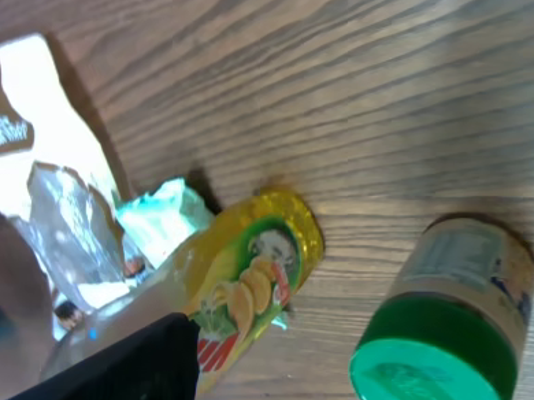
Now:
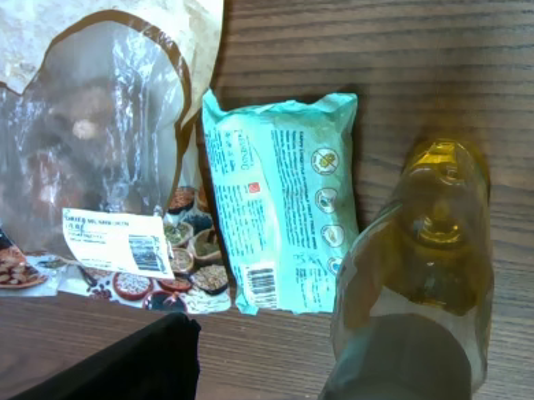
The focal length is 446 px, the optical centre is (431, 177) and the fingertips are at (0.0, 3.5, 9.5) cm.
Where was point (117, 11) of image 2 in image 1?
[37, 162]
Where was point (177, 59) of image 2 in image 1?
[83, 183]
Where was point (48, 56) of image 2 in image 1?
[30, 196]
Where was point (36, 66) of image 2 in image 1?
[29, 203]
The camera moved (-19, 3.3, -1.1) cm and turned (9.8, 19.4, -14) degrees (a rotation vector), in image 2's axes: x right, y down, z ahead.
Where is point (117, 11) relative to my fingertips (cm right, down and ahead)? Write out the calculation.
Match in image 1: (37, 162)
Lens distortion: small
Corrected for the turn = (37, 162) rotated by (-9.8, -19.4, 14) degrees = (-339, 82)
Shift in x = -339 - 117 = -456 px
Pixels from centre = -339 - 431 = -770 px
Depth = (focal length · move right - pixels from centre · move ahead) / shift = (446 · (-19) - (-770) · (-1.1)) / (-456) = (-8474 - 847) / (-456) = -9321 / (-456) = 20.4 cm
Right of the camera ≈ -14.6 cm
Down from the camera ≈ -7.7 cm
Offset = (right, down, depth) - fingertips = (-14.6, -7.7, 20.4) - (0.0, 3.5, 9.5) = (-14.6, -11.2, 10.9) cm
Between the fingers? no
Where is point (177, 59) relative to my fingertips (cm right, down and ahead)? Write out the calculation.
Match in image 1: (83, 183)
Lens distortion: small
Corrected for the turn = (83, 183) rotated by (-9.8, -19.4, 14) degrees = (-260, 132)
Shift in x = -260 - 177 = -437 px
Pixels from centre = -260 - 431 = -691 px
Depth = (focal length · move right - pixels from centre · move ahead) / shift = (446 · (-19) - (-691) · (-1.1)) / (-437) = (-8474 - 760.1) / (-437) = -9234.1 / (-437) = 21.1 cm
Right of the camera ≈ -12.2 cm
Down from the camera ≈ -5.6 cm
Offset = (right, down, depth) - fingertips = (-12.2, -5.6, 21.1) - (0.0, 3.5, 9.5) = (-12.2, -9.1, 11.6) cm
Between the fingers? no
